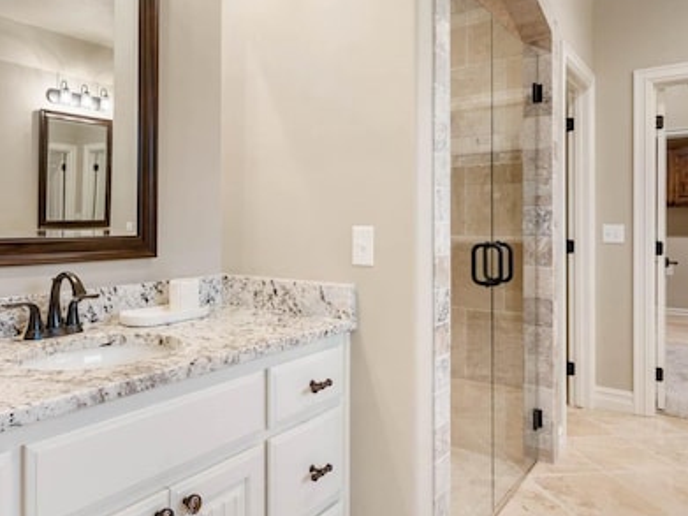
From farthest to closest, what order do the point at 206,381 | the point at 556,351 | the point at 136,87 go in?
the point at 556,351
the point at 136,87
the point at 206,381

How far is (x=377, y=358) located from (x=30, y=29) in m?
1.39

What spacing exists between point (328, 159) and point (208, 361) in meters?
0.84

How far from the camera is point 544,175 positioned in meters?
2.88

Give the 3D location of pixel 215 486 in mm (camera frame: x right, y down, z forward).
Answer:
(-296, 515, 1266)

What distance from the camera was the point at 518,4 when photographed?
2.55m

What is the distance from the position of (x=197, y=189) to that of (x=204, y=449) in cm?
101

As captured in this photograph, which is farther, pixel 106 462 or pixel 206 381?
pixel 206 381

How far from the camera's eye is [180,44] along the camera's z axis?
1847 millimetres

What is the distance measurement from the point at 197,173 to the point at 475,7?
1.43 m

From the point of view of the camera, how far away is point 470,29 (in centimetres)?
236

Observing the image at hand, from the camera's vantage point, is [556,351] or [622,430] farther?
[622,430]

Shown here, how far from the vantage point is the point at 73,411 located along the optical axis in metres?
0.95

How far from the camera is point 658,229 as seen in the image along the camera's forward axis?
3742 millimetres

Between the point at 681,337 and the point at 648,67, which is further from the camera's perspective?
the point at 681,337

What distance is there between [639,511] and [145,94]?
2583 millimetres

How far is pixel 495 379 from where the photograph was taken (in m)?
2.56

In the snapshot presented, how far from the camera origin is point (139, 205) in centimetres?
174

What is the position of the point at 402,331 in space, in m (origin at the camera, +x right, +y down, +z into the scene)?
(0.16, 0.21, 1.69)

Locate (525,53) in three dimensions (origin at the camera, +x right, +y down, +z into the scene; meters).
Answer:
(0.89, -1.03, 2.86)

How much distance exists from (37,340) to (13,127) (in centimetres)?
58

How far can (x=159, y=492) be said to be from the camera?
1125 mm

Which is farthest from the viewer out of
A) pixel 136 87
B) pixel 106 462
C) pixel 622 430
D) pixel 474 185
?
pixel 622 430
